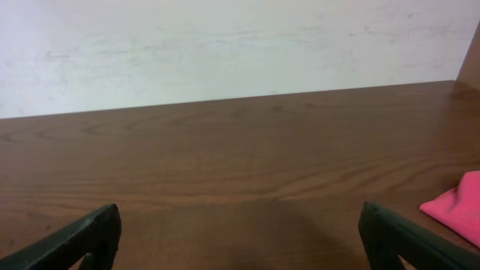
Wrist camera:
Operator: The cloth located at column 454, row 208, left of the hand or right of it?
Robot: right
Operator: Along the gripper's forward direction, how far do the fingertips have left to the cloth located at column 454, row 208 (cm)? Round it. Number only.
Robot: 13
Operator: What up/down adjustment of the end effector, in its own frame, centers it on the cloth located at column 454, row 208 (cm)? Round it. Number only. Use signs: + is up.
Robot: -11
